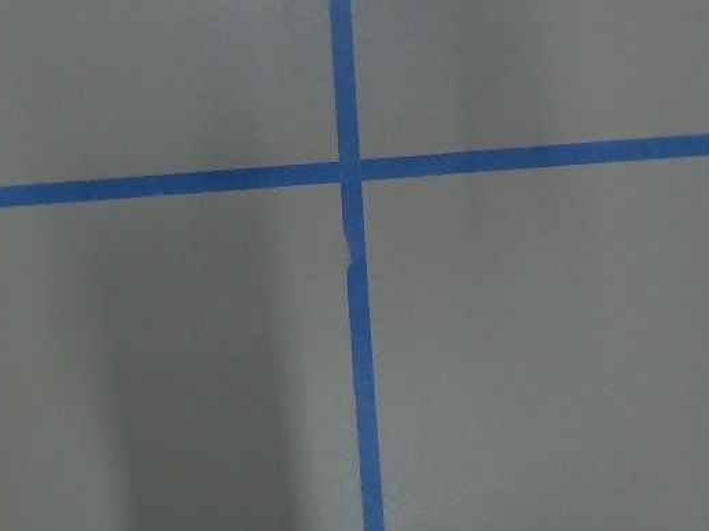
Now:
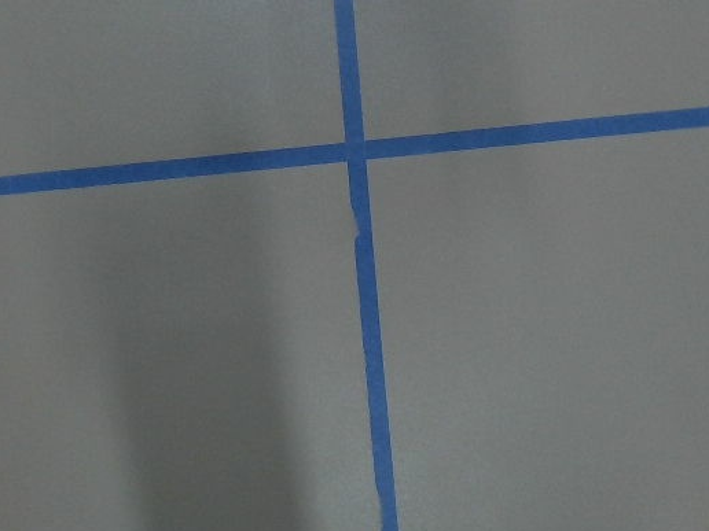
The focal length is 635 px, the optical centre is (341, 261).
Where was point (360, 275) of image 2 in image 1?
[353, 307]
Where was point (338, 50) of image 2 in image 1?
[334, 57]
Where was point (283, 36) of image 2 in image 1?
[273, 41]
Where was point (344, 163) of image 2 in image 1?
[337, 184]
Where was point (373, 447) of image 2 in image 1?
[363, 494]
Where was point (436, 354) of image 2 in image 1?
[434, 395]
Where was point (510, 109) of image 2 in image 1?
[523, 127]
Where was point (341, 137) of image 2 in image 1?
[334, 156]
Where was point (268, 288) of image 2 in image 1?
[252, 319]
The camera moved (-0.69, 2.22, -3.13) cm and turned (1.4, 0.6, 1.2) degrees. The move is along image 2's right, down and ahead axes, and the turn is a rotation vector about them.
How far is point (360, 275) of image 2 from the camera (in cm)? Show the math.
Same point in image 1: (353, 307)
Lens distortion: small
Corrected for the turn = (353, 307) rotated by (-1.4, -0.6, -1.2) degrees = (347, 322)
Shift in y = 322 − 275 = 47 px
Pixels from centre = 322 − 261 = 61 px
Depth = (focal length × move down − pixels from centre × move ahead) ÷ shift = (635 × 2.22 − 61 × (-3.13)) ÷ 47 = (1409.7 − (-190.93)) ÷ 47 = 1600.63 ÷ 47 = 34.1 cm
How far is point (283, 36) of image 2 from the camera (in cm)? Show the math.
Same point in image 1: (273, 41)
Lens distortion: small
Corrected for the turn = (273, 41) rotated by (-1.4, -0.6, -1.2) degrees = (262, 60)
Shift in y = 60 − 36 = 24 px
Pixels from centre = 60 − 261 = -201 px
Depth = (focal length × move down − pixels from centre × move ahead) ÷ shift = (635 × 2.22 − (-201) × (-3.13)) ÷ 24 = (1409.7 − 629.13) ÷ 24 = 780.57 ÷ 24 = 32.5 cm
